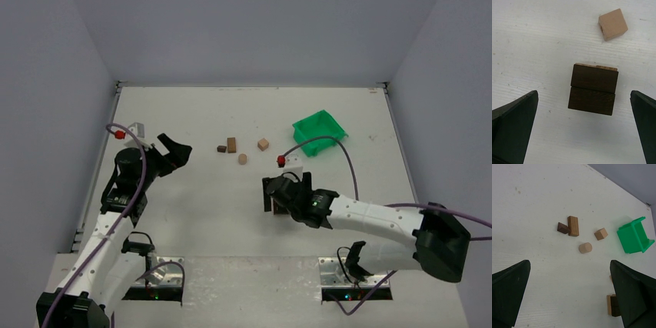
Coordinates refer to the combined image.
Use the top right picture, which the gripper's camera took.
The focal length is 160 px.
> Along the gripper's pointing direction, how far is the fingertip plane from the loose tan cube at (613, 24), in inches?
Roughly 3.6in.
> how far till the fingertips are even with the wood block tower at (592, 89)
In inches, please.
Around 1.1in forward.
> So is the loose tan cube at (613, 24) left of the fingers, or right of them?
Right for the loose tan cube at (613, 24).
